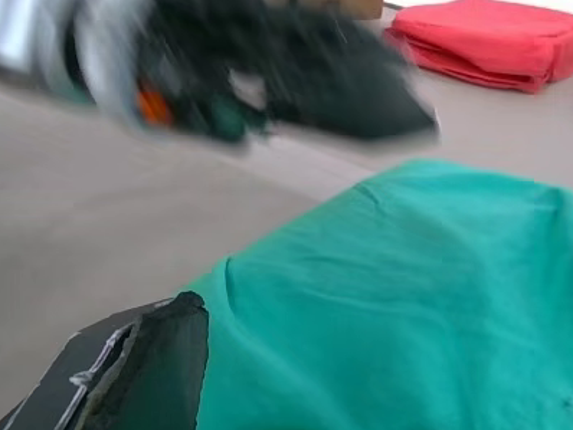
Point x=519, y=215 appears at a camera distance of 0.290 m.
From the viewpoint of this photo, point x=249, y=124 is 0.242 m away.
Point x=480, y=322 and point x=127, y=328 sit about 0.188 m from each other.
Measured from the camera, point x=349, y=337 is 0.227 m away.
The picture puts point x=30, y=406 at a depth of 0.066 m.
